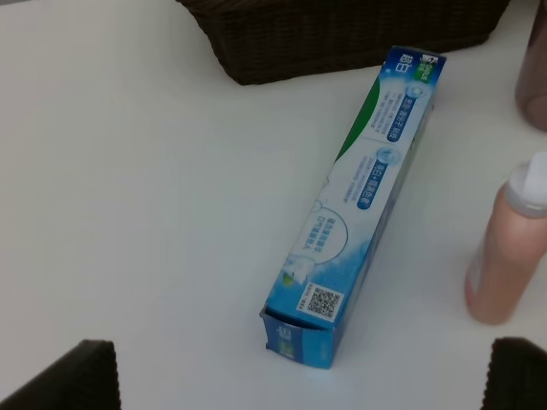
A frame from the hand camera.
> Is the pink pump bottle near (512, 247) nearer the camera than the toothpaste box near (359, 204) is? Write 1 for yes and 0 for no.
1
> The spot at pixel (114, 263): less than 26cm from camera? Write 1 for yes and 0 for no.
0
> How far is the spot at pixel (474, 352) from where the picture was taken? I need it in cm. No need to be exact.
about 35cm
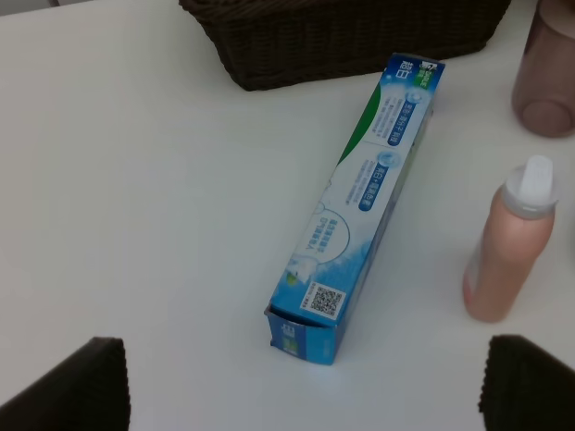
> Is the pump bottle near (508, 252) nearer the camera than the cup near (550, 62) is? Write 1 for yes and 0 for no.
1
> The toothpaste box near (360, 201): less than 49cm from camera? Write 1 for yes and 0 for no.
1
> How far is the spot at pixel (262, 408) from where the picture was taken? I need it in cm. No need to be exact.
about 34cm
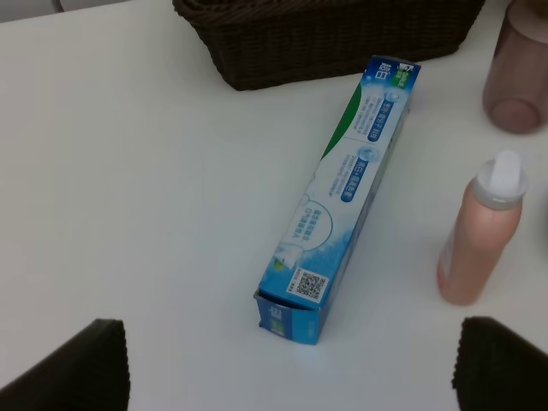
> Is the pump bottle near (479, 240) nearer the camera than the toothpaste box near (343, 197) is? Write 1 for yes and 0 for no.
1
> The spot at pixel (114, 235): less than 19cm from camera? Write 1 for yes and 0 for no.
0
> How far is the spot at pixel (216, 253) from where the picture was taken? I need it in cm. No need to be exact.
about 40cm
